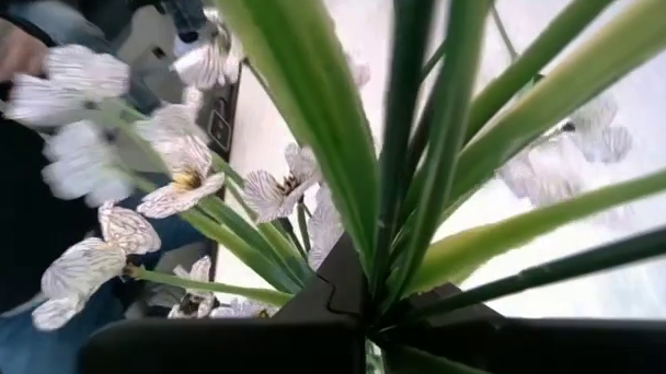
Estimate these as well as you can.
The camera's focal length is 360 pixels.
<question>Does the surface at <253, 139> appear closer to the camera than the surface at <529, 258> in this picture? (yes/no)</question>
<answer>No</answer>
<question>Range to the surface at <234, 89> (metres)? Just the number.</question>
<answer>0.563</answer>
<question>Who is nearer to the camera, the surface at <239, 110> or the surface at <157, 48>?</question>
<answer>surface at <239, 110></answer>
